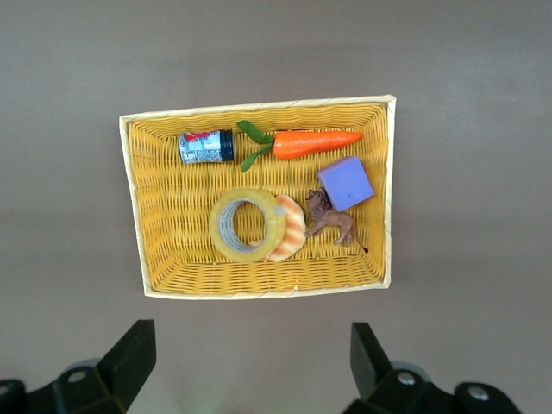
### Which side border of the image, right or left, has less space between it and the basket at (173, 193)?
Left.

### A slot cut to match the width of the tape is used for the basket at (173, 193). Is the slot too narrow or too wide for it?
Too narrow.

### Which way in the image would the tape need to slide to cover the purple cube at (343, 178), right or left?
Right.

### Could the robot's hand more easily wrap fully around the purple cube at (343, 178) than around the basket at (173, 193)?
Yes.

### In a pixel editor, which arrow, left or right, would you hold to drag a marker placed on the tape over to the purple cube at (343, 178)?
Right.

